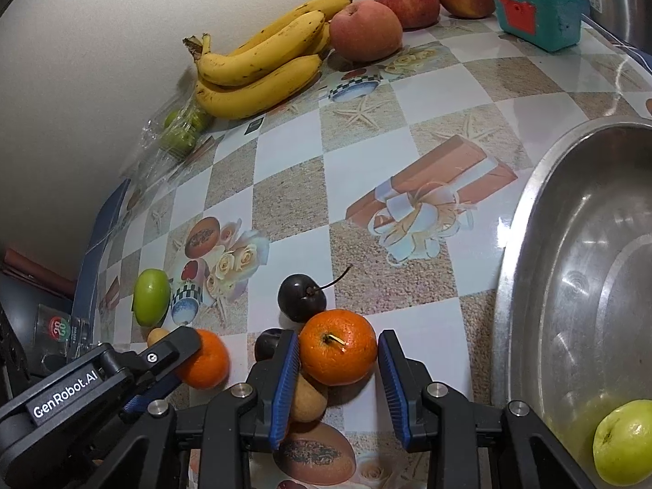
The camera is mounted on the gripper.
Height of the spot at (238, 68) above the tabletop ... 5.5 centimeters
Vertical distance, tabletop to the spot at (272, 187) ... 0.0 centimeters
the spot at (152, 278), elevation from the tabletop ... 2.5 centimeters
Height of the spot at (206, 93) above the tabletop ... 4.6 centimeters
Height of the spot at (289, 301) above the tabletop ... 1.8 centimeters
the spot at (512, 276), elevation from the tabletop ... 3.2 centimeters
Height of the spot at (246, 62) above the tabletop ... 5.5 centimeters
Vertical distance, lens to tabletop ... 13.7 centimeters
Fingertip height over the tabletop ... 1.6 centimeters
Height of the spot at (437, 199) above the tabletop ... 0.0 centimeters
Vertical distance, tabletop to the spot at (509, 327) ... 3.2 centimeters
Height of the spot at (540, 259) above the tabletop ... 1.6 centimeters
